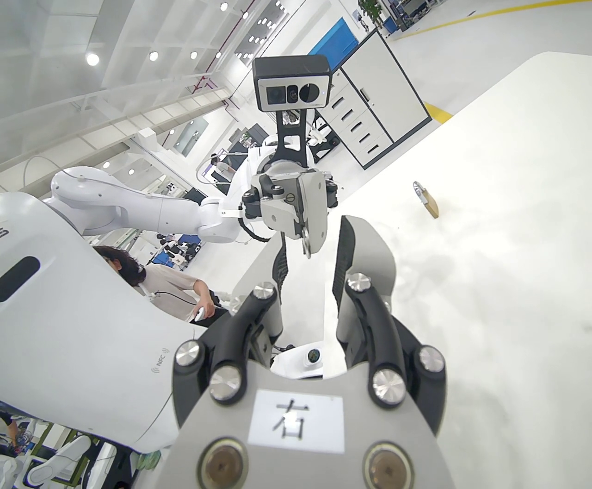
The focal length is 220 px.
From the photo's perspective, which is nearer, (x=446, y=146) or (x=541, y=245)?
(x=541, y=245)

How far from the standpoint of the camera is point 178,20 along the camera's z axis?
3.85m

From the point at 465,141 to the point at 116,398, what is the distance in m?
0.72

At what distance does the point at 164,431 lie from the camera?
32.6cm

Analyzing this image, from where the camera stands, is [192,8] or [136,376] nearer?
[136,376]

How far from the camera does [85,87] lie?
10.939 feet

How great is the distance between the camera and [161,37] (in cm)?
385.4

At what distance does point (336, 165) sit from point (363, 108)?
1.24 m

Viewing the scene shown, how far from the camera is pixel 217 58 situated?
18.534 ft

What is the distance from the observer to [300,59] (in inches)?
7.27

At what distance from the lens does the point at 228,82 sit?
583.7 cm

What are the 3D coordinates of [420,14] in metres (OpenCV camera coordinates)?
(2.776, -5.187, 4.619)

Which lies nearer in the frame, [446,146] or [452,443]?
[452,443]

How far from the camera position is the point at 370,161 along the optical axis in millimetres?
2339

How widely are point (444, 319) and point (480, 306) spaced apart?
0.04m

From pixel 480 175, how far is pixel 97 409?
2.201ft

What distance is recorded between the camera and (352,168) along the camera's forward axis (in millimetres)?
2705

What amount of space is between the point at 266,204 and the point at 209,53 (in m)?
7.63

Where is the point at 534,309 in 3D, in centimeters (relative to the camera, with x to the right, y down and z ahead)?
(22.3, 6.7, 19.5)

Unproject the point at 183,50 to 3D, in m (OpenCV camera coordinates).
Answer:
(-2.659, -4.276, 4.623)

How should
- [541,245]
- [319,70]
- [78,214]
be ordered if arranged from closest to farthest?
[319,70]
[541,245]
[78,214]

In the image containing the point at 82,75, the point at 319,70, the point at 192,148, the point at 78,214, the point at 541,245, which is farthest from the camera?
the point at 192,148

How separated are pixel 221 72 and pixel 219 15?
1.29 meters
